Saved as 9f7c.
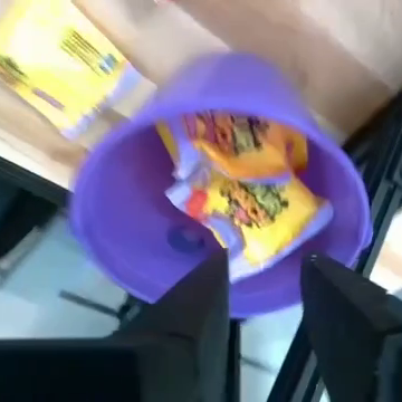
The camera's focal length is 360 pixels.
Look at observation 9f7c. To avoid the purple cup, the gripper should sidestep right.
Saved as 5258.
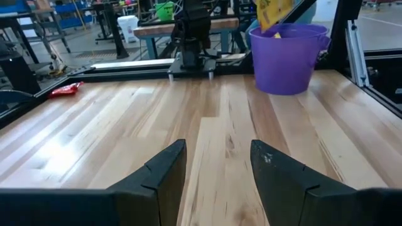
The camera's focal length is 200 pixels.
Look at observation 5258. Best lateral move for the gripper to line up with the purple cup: right.
